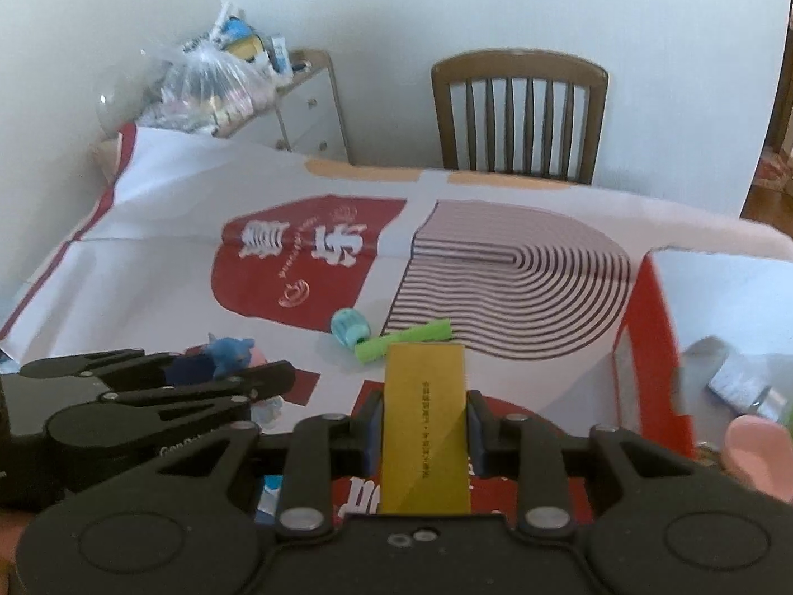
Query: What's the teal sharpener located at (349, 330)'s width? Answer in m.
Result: 0.031 metres
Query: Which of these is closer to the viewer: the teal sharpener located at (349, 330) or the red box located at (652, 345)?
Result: The red box
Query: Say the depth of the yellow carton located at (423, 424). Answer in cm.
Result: 12.5 centimetres
